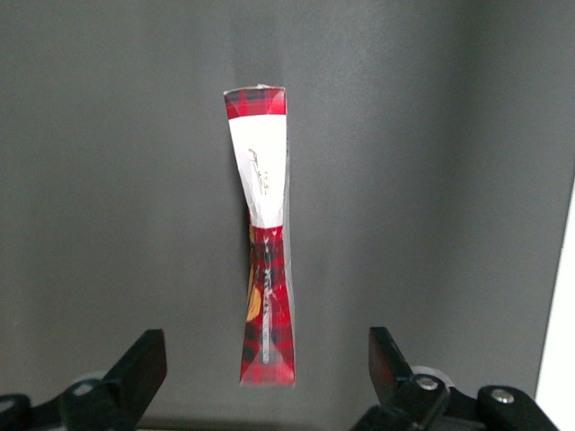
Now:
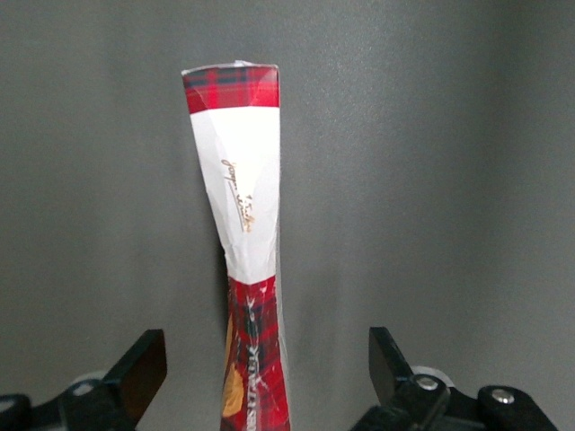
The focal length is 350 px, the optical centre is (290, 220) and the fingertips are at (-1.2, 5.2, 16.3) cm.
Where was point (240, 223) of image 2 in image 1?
[260, 189]
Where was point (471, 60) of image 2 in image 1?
[438, 74]
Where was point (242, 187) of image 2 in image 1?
[261, 166]
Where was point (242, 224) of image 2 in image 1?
[261, 189]
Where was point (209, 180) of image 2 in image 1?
[240, 161]
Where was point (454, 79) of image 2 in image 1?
[424, 89]
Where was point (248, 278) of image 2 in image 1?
[264, 225]
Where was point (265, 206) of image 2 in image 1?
[276, 179]
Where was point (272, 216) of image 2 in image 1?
[281, 186]
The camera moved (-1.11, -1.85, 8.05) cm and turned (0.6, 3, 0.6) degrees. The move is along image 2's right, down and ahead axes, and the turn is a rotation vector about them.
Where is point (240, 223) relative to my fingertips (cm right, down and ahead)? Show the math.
Match in image 1: (260, 189)
Lens distortion: small
With the camera's turn undone = (260, 189) rotated by (-0.6, -3, -0.6) degrees = (241, 193)
Parallax in y = 193 − 223 = -30 px
Pixels from centre = 193 − 220 = -27 px
Depth = (focal length × move down − pixels from centre × move ahead) / parallax = (350 × (-1.85) − (-27) × 8.05) / (-30) = (-647.5 − (-217.35)) / (-30) = -430.15 / (-30) = 14.3 cm
Right of the camera = (x − centre x) × depth / focal length = (240 − 290) × 14.3 / 350 = -2.0 cm
Down from the camera = (y − centre y) × depth / focal length = (223 − 220) × 14.3 / 350 = 0.1 cm
Offset = (right, down, depth) − fingertips = (-2.0, 0.1, 14.3) − (-1.2, 5.2, 16.3) = (-0.8, -5.1, -2.0) cm
Is that point where the fingertips would close? no
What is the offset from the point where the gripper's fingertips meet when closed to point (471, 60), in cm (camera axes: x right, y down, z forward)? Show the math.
Match in image 1: (438, 74)
Lens distortion: small
With the camera's turn undone = (438, 74) rotated by (-0.6, -3, -0.6) degrees = (415, 80)
Parallax in x = 415 − 471 = -56 px
Pixels from centre = 415 − 290 = 125 px
Depth = (focal length × move right − pixels from centre × move ahead) / parallax = (350 × (-1.11) − 125 × 8.05) / (-56) = (-388.5 − 1006.25) / (-56) = -1394.75 / (-56) = 24.9 cm
Right of the camera ≈ 13.0 cm
Down from the camera ≈ -11.5 cm
Offset = (right, down, depth) − fingertips = (13.0, -11.5, 24.9) − (-1.2, 5.2, 16.3) = (14.2, -16.7, 8.6) cm
Is that point where the fingertips would close? no
